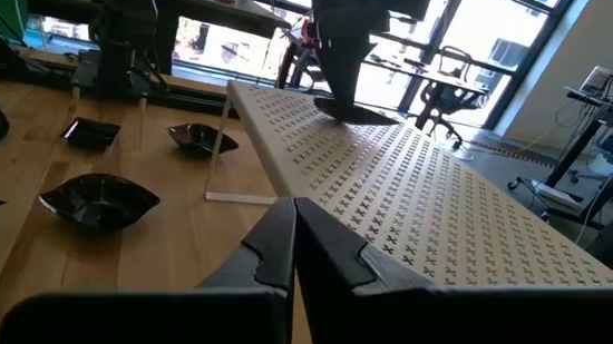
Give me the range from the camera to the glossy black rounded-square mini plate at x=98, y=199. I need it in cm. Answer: 36.7 cm
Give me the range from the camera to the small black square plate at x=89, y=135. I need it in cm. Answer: 48.6 cm
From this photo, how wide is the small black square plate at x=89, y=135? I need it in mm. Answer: 63 mm
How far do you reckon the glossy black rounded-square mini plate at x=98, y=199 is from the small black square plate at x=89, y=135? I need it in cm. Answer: 15.3 cm
